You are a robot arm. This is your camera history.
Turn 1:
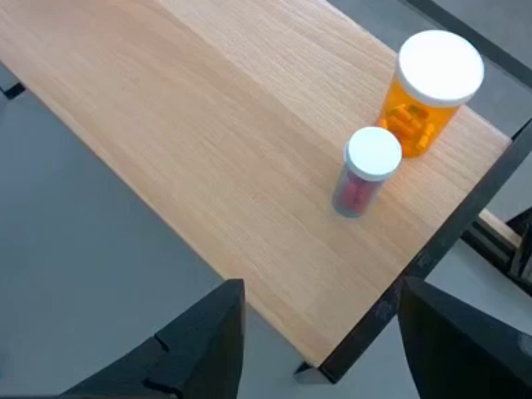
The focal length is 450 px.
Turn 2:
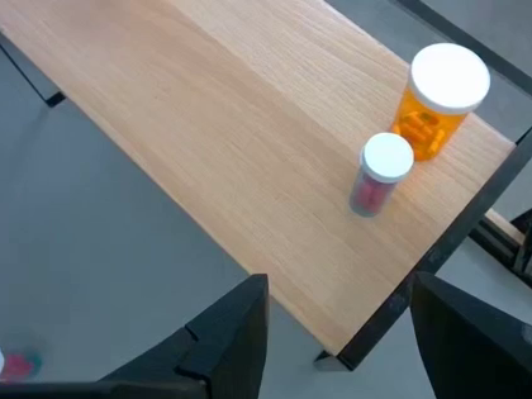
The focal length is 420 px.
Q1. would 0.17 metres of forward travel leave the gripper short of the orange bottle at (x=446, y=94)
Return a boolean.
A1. false

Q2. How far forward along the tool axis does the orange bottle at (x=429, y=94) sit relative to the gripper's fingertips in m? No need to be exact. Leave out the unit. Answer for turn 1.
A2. 0.13

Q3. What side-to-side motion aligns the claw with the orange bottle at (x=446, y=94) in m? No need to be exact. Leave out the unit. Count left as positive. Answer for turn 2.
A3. -0.06

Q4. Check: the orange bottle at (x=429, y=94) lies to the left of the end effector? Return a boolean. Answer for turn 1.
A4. false

